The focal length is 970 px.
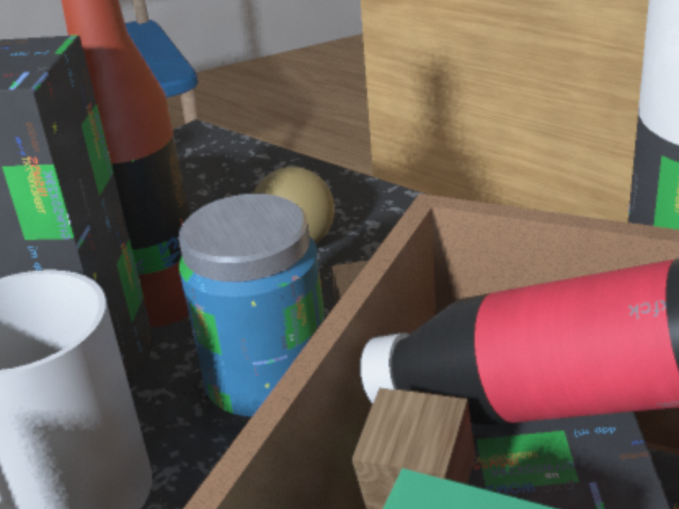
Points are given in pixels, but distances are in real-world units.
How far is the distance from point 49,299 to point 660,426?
0.303 m

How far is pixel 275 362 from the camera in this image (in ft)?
1.641

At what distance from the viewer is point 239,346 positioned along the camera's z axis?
493 mm

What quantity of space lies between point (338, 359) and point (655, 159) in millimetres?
169

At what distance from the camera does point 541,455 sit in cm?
36.6

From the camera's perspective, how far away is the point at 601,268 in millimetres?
442

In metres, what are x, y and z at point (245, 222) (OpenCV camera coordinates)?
(-0.048, -0.016, 0.496)

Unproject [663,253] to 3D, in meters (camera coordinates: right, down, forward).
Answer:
(0.140, 0.000, 0.426)

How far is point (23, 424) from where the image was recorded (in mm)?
414

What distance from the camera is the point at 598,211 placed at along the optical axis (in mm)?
932

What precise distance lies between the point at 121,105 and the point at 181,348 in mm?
150

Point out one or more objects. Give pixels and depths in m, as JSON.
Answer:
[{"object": "bottle", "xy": [128, 119], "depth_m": 0.533}, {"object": "jar", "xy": [248, 294], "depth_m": 0.476}]

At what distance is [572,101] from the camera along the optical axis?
2.940 feet

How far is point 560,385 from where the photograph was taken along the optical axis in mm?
333
